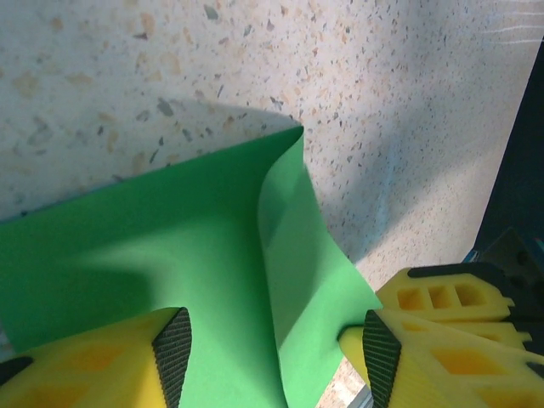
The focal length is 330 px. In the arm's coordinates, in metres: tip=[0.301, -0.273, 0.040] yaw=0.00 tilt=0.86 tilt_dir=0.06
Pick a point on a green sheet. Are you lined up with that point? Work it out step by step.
Green sheet: at (218, 234)
Spot straight below the gripper: (217, 286)
Error right in the picture ≈ 0.003 m
Error up in the picture ≈ 0.018 m
Picture right, in the arm's axes = (cos(yaw), sin(yaw)) = (cos(0.00), sin(0.00)) = (1.000, 0.000)
Picture up, in the arm's axes = (-sin(yaw), cos(yaw)) = (0.000, 1.000)
Move = error right * picture right + error up * picture up = 0.003 * (1.000, 0.000) + 0.018 * (0.000, 1.000) = (0.003, 0.018) m
Target = tip + move = (0.301, -0.273) + (0.003, 0.018) = (0.304, -0.255) m
Length of the move = sqrt(0.003^2 + 0.018^2) = 0.018 m
Lined up (within 0.02 m)? 0.018 < 0.02, so yes
